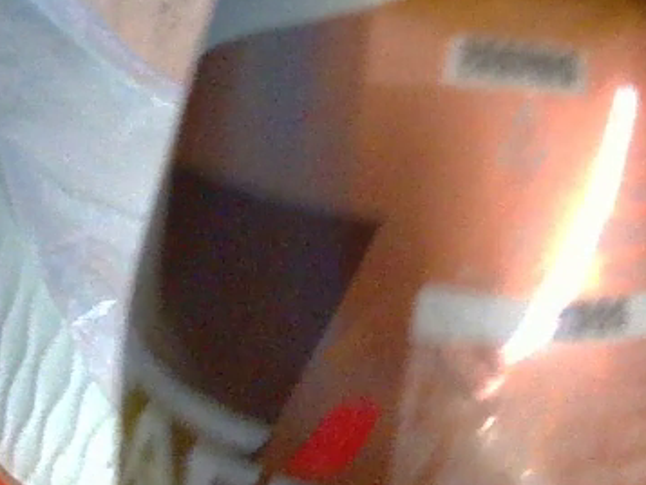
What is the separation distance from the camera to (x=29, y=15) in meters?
0.179

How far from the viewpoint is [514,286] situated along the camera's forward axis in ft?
0.178

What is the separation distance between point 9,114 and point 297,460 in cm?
17.4

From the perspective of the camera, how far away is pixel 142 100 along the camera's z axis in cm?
18.0

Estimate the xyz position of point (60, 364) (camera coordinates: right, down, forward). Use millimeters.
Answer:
(-97, 44, 264)

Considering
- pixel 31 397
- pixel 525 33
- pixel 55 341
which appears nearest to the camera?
pixel 525 33

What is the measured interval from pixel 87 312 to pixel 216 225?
0.602 feet

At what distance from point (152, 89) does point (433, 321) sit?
14.6 centimetres

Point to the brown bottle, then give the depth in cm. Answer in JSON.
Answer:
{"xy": [415, 281], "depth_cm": 5.3}

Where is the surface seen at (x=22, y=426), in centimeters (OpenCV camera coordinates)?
(-12.8, 7.7, 30.7)

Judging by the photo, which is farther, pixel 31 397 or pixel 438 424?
pixel 31 397

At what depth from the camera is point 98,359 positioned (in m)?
0.247

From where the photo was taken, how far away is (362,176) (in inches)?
2.07

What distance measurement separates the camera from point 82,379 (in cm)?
26.8

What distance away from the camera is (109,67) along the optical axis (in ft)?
0.584

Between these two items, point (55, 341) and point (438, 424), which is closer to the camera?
point (438, 424)

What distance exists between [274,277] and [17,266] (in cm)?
20.2

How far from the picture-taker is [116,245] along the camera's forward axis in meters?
0.213
